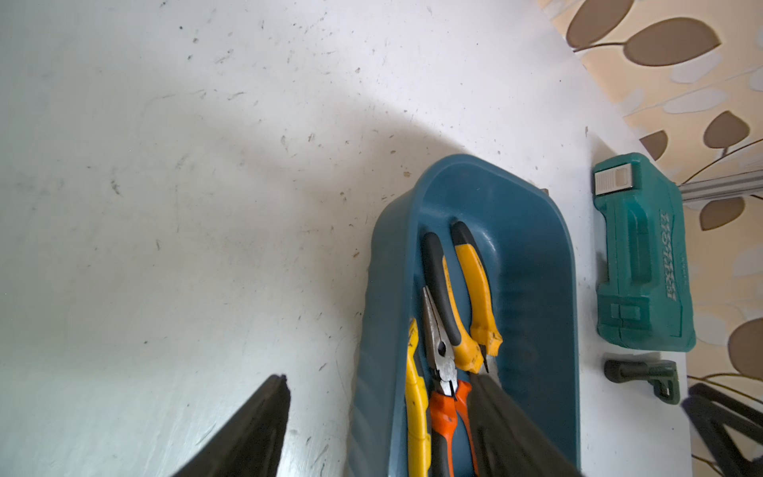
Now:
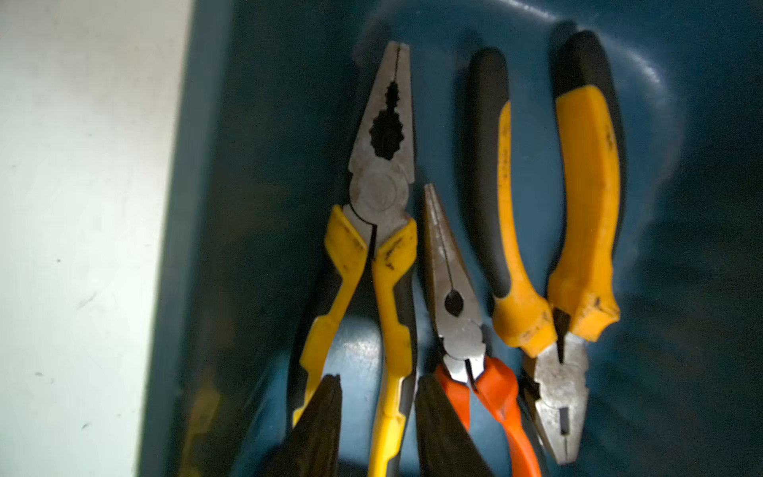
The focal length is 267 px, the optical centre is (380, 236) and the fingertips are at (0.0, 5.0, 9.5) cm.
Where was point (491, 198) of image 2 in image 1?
[446, 298]
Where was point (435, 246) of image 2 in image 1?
[431, 319]
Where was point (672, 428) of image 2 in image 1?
[534, 385]
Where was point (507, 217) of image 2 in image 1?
[453, 305]
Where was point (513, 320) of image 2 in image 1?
[465, 355]
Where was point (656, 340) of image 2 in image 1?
[517, 347]
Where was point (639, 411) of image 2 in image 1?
[521, 385]
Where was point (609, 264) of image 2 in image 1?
[492, 316]
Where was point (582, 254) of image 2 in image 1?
[482, 314]
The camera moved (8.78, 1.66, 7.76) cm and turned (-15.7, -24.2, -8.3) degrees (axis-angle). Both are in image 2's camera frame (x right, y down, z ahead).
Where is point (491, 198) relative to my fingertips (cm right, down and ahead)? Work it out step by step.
In image 1: (446, 298)
Lens distortion: small
Corrected for the turn = (446, 298) rotated by (15.7, 24.2, 8.3) degrees = (577, 248)
Parallax in x = 577 - 491 = 86 px
Pixels from centre = 577 - 380 = 197 px
Depth = (focal length × move right - pixels from centre × move ahead) / parallax = (267 × 8.78 - 197 × 7.76) / 86 = (2344.26 - 1528.72) / 86 = 815.54 / 86 = 9.5 cm
Right of the camera = (x - centre x) × depth / focal length = (491 - 380) × 9.5 / 267 = 3.9 cm
Down from the camera = (y - centre y) × depth / focal length = (198 - 236) × 9.5 / 267 = -1.4 cm
Offset = (right, down, depth) - fingertips = (3.9, -1.4, 9.5) - (0.0, 5.0, 9.5) = (3.9, -6.4, 0.0) cm
Between the fingers? no
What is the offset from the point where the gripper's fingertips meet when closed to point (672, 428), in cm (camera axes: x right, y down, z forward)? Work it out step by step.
In image 1: (534, 385)
Lens distortion: small, but non-square pixels can throw off triangulation
Depth by eye ≈ 9.4 cm
Right of the camera ≈ 10.3 cm
Down from the camera ≈ 6.3 cm
Offset = (right, down, depth) - fingertips = (10.3, 6.3, 9.4) - (0.0, 5.0, 9.5) = (10.3, 1.3, -0.1) cm
Between the fingers? no
